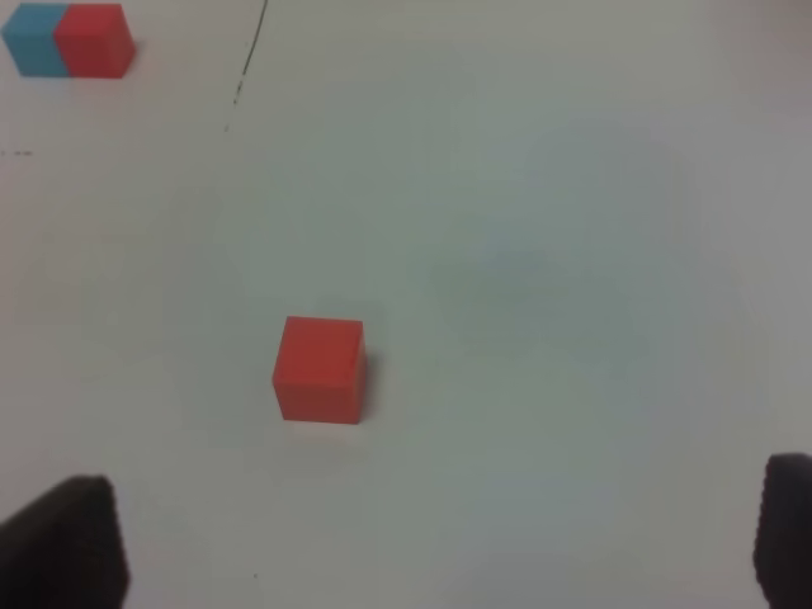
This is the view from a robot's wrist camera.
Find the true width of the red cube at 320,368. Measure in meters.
Roughly 0.039 m.
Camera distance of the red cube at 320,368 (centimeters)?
Depth: 32.4 cm.
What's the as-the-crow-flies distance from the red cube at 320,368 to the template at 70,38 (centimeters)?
Roughly 30.1 cm.
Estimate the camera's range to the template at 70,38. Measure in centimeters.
Around 48.1 cm.
